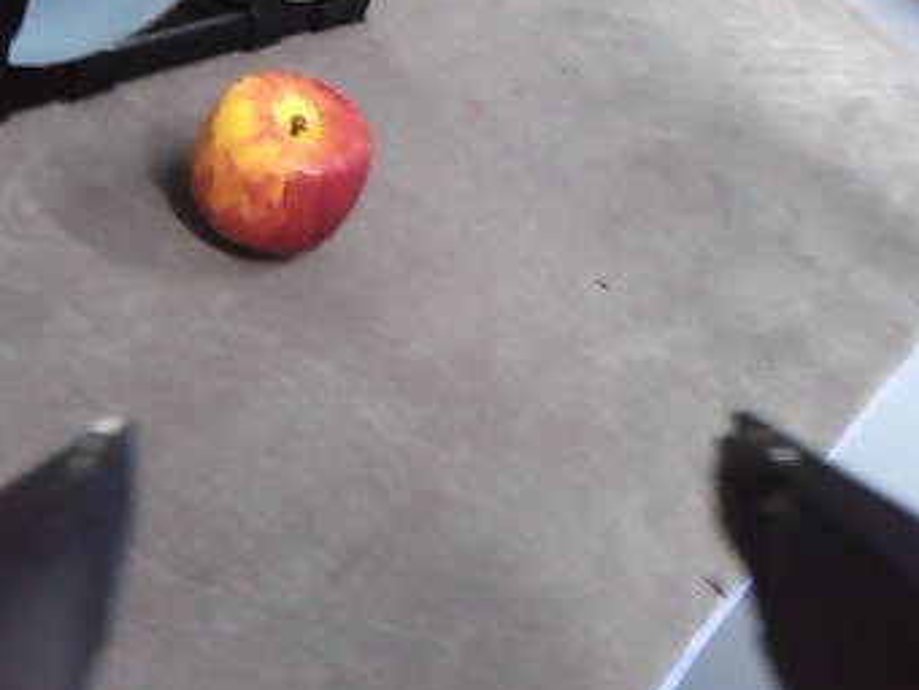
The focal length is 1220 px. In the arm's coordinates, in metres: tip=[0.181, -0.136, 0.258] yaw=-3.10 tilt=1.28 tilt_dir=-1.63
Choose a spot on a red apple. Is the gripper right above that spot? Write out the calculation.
Red apple: pixel (282, 166)
Spot straight below the gripper: below the image
Offset right in the image ≈ 0.005 m
Offset up in the image ≈ 0.309 m
Image right, in the arm's axes = (cos(yaw), sin(yaw)) = (cos(-3.10), sin(-3.10)) = (-0.999, -0.042)
Image up, in the arm's axes = (-sin(yaw), cos(yaw)) = (0.042, -0.999)
Move = offset right · image right + offset up · image up = 0.005 · (-0.999, -0.042) + 0.309 · (0.042, -0.999) = (0.008, -0.309) m
New position = tip + move = (0.181, -0.136) + (0.008, -0.309) = (0.189, -0.445) m
Distance to move = √(0.008² + (-0.309)²) = 0.309 m
Lined up (within 0.02 m)? 0.309 ≥ 0.02, so no
